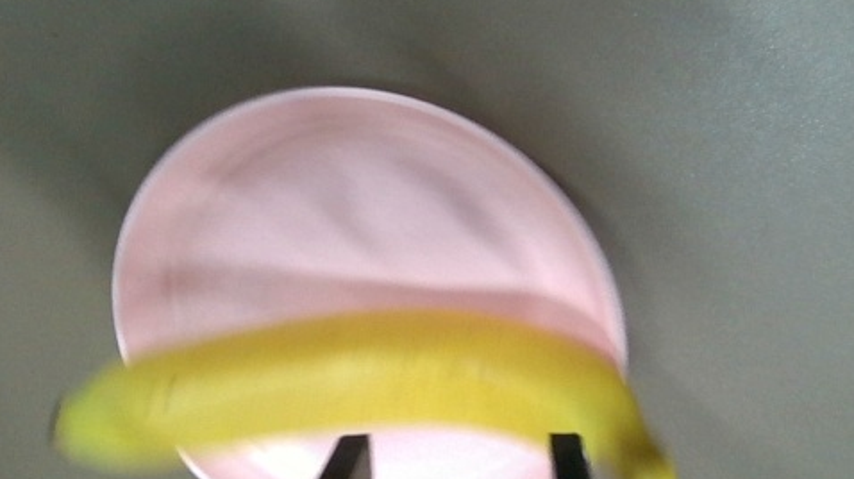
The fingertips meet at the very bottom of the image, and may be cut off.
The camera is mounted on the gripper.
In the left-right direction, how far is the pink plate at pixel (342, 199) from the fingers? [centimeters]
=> 5 to the left
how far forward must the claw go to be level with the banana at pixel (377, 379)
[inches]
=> 2
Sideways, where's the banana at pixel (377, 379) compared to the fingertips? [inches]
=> 1 to the left
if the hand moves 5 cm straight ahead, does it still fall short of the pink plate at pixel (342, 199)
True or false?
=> true
